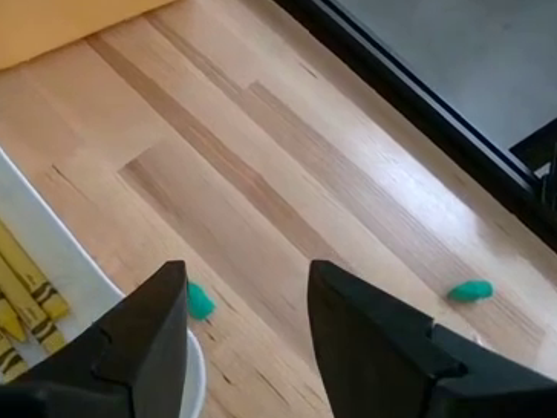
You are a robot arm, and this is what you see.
[request] From the camera's viewpoint, is point column 107, row 147 closer in than point column 378, row 366?
[reply] nope
[request] From the camera's viewpoint, is point column 306, row 271 closer in than point column 475, row 32?
[reply] yep
[request] From the camera's viewpoint, is point column 207, row 401 closer in than point column 270, row 49?
[reply] yep
[request] please estimate depth for point column 251, row 43
(Unit: meters) Roughly is fine. Digits only.
[reply] 0.32
[request] For the log: distance between point column 475, row 32 and point column 270, row 49, in meters? Roughly is fine. Digits only.
[reply] 2.10
